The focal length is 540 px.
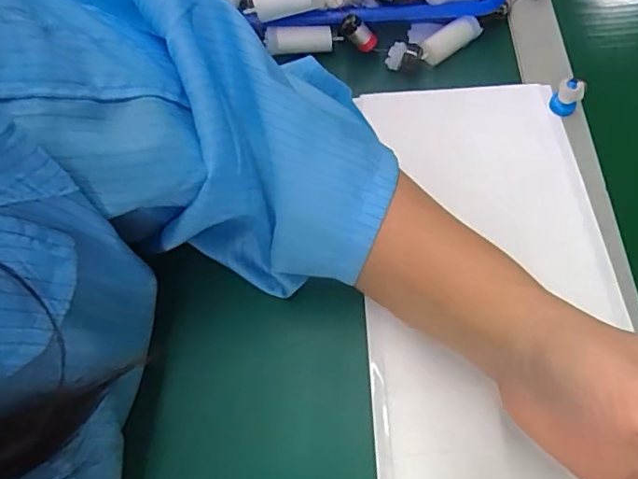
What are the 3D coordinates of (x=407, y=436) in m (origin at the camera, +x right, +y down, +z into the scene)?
(0.047, 0.100, 0.284)

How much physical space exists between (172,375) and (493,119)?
274 mm

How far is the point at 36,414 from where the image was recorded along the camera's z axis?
233mm

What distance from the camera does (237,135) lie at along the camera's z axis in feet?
0.843

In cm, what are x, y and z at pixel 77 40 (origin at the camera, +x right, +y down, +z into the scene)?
(-9.7, -8.2, 23.3)

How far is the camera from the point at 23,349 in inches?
8.37

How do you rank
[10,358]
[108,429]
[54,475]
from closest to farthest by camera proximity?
[10,358] < [54,475] < [108,429]

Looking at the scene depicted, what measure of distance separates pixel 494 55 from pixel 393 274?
0.230 m

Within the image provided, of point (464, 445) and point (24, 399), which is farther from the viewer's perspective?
point (464, 445)

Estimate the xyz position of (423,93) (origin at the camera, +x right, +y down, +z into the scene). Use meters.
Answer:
(0.078, -0.108, 0.384)

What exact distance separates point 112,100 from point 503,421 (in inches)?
9.30

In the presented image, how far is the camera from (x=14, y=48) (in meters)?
0.212

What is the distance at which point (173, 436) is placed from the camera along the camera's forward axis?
1.164ft

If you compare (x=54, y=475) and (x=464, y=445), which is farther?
(x=464, y=445)

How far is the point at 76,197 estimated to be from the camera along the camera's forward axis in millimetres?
226

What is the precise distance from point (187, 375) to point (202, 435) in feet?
0.120

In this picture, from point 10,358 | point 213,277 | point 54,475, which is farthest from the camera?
point 213,277

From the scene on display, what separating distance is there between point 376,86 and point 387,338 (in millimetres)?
185

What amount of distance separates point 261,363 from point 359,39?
0.769ft

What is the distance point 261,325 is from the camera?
1.151 feet

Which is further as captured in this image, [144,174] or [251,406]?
[251,406]

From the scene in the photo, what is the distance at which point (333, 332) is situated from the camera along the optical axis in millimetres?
341

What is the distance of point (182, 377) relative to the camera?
1.175ft
